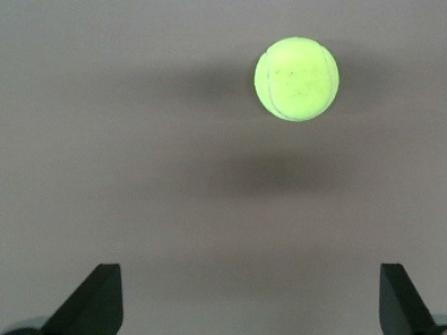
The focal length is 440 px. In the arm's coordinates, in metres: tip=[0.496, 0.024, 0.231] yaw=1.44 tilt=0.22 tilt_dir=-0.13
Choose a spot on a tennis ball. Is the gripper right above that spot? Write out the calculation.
Tennis ball: pixel (295, 81)
Spot straight below the gripper: (265, 112)
Error right in the image ≈ 0.023 m
Error up in the image ≈ 0.029 m
Image right, in the arm's axes = (cos(yaw), sin(yaw)) = (cos(1.44), sin(1.44)) = (0.130, 0.991)
Image up, in the arm's axes = (-sin(yaw), cos(yaw)) = (-0.991, 0.130)
Move = error right × image right + error up × image up = 0.023 × (0.130, 0.991) + 0.029 × (-0.991, 0.130) = (-0.026, 0.027) m
Target = tip + move = (0.496, 0.024) + (-0.026, 0.027) = (0.470, 0.051) m
Distance to move = √((-0.026)² + 0.027²) = 0.037 m
Lined up (within 0.02 m)? 0.037 ≥ 0.02, so no
